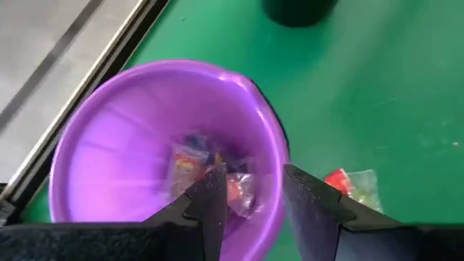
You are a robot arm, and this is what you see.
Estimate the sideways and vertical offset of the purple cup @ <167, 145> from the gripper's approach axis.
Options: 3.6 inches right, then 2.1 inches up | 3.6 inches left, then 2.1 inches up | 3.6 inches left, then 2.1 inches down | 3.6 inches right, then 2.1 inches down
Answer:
3.6 inches left, then 2.1 inches down
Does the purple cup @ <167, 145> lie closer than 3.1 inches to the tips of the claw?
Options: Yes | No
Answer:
No
